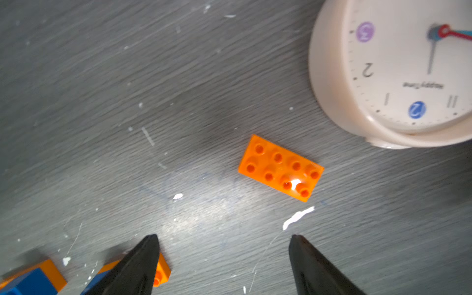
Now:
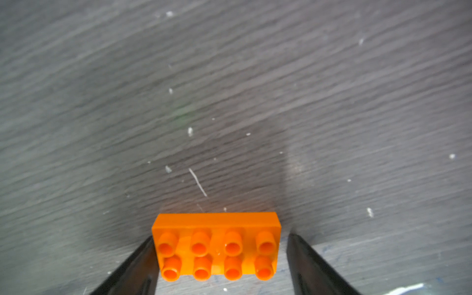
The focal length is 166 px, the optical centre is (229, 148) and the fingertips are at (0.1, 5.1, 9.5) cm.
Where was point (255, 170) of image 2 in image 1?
[179, 126]
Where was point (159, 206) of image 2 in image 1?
[126, 154]
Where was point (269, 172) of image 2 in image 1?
[188, 126]
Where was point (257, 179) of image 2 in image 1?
[181, 131]
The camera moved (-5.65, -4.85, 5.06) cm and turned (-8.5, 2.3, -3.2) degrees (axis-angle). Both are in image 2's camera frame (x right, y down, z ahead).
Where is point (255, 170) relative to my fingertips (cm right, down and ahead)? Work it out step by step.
Match in image 1: (179, 126)
Lens distortion: small
Corrected for the turn = (179, 126) rotated by (8.5, -2.3, 3.2) degrees = (172, 97)
Parallax in x = 172 - 255 = -83 px
Pixels from centre = 172 - 229 = -57 px
Depth = (focal length * move right - pixels from centre * move ahead) / parallax = (166 * (-5.65) - (-57) * 5.06) / (-83) = (-937.9 - (-288.42)) / (-83) = -649.48 / (-83) = 7.8 cm
Right of the camera = (x - centre x) * depth / focal length = (255 - 229) * 7.8 / 166 = 1.2 cm
Down from the camera = (y - centre y) * depth / focal length = (170 - 148) * 7.8 / 166 = 1.0 cm
Offset = (right, down, depth) - fingertips = (1.2, 1.0, 7.8) - (0.1, 5.1, 9.5) = (1.1, -4.1, -1.7) cm
Between the fingers? no
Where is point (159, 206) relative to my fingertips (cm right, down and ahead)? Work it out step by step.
Match in image 1: (126, 154)
Lens distortion: small
Corrected for the turn = (126, 154) rotated by (8.5, -2.3, 3.2) degrees = (116, 123)
Parallax in y = 123 - 206 = -83 px
Pixels from centre = 123 - 148 = -25 px
Depth = (focal length * move down - pixels from centre * move ahead) / parallax = (166 * (-4.85) - (-25) * 5.06) / (-83) = (-805.1 - (-126.5)) / (-83) = -678.6 / (-83) = 8.2 cm
Right of the camera ~ -3.5 cm
Down from the camera ~ 2.7 cm
Offset = (right, down, depth) - fingertips = (-3.5, 2.7, 8.2) - (0.1, 5.1, 9.5) = (-3.6, -2.4, -1.3) cm
Between the fingers? no
